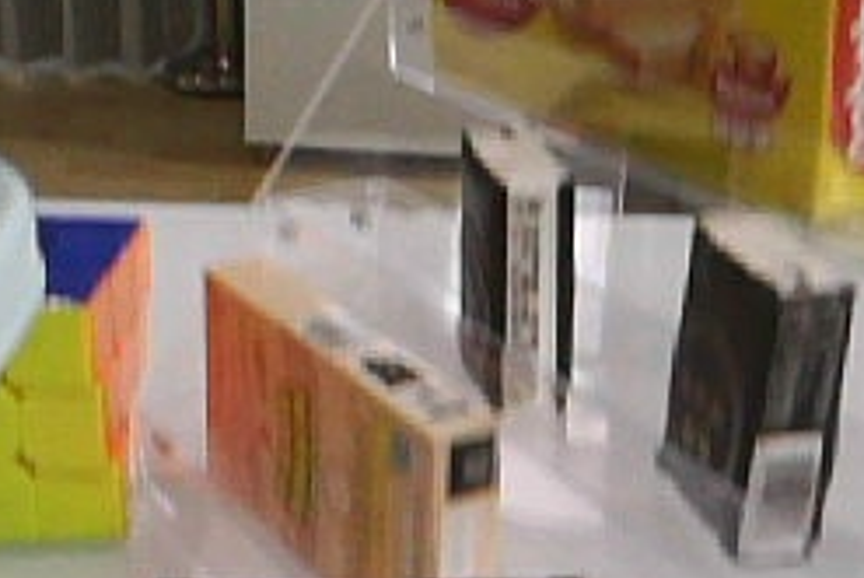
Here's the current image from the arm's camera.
**Can you tell me which is farther away, the orange box or the tissue?
A) the tissue
B) the orange box**
B

**What's the grasp width for the tissue?
A) 0.070 meters
B) 0.048 meters**
B

**Estimate depth: the colour cube.
A) 0.874 meters
B) 0.380 meters
C) 0.576 meters**
C

**How much does the tissue measure along its longest side?
A) 0.082 meters
B) 0.278 meters
C) 0.185 meters
D) 0.123 meters**
A

**Tell me how far it is between the colour cube at column 54, row 387 and the tissue at column 760, row 387.
A) 0.248 meters
B) 0.606 meters
C) 0.159 meters
D) 0.388 meters**
A

